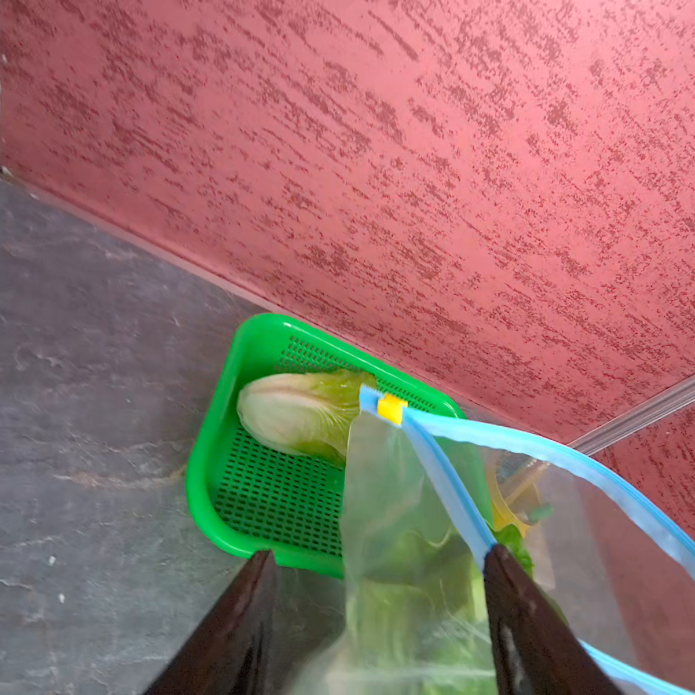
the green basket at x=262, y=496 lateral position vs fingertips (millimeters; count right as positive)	-133
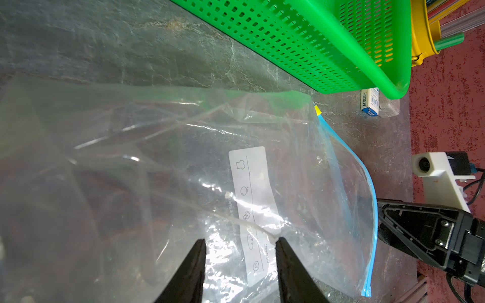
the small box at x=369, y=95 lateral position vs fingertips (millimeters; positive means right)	269
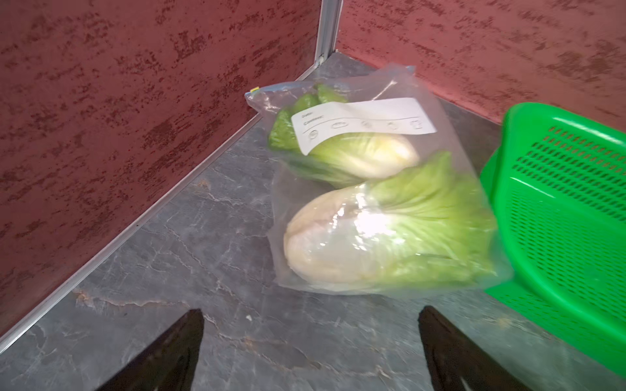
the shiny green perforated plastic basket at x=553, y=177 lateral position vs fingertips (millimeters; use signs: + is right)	353
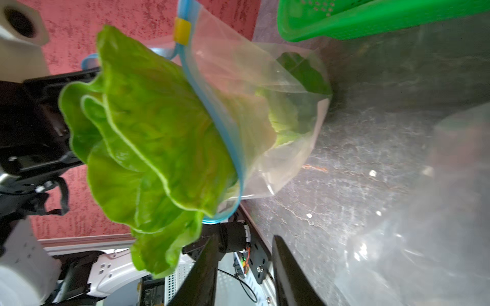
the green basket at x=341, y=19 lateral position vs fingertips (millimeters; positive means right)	96
